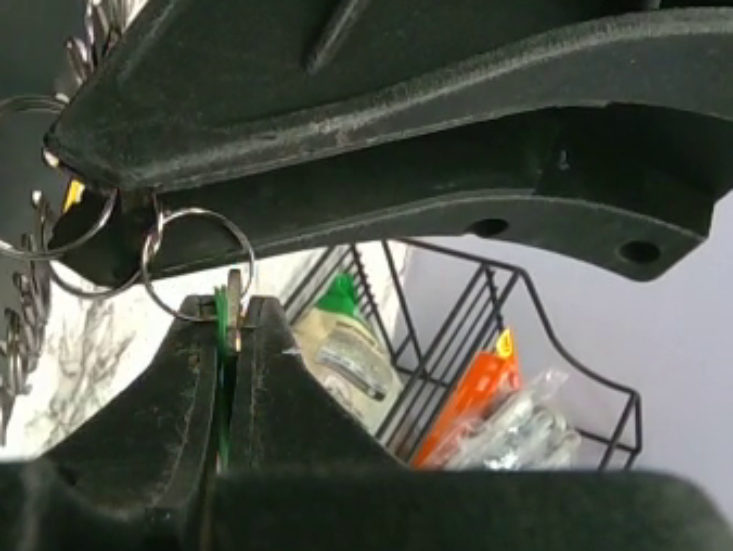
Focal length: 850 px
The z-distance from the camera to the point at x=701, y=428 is twenty-eight inches.
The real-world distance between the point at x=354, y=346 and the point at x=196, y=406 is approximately twenty-two inches.
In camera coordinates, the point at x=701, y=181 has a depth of seven inches.
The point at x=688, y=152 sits seven inches from the camera.
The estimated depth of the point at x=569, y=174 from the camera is six inches.
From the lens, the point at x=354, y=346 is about twenty-six inches away.
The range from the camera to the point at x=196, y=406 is four inches.
